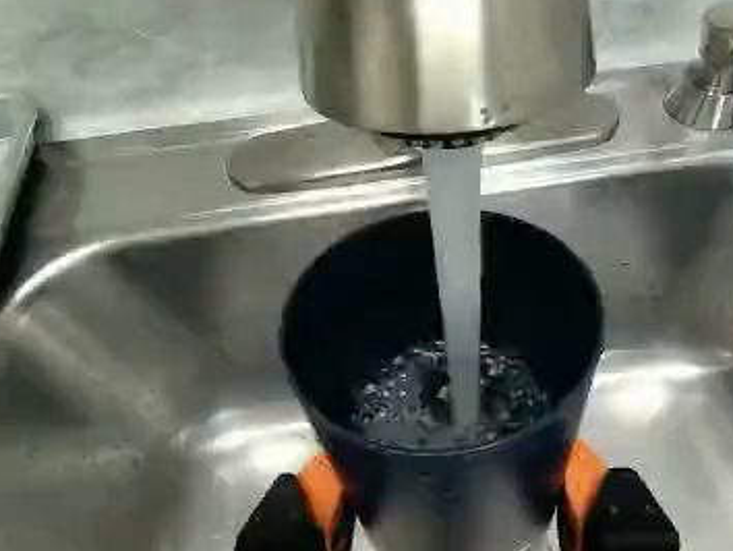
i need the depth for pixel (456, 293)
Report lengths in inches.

5.0 in.

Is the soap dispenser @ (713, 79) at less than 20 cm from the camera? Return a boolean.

False

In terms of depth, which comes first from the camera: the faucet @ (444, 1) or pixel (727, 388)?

The faucet @ (444, 1).

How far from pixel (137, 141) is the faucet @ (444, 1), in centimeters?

37.3 cm.

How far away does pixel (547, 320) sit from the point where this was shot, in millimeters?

148 mm.

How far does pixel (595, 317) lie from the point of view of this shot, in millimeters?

120 mm.

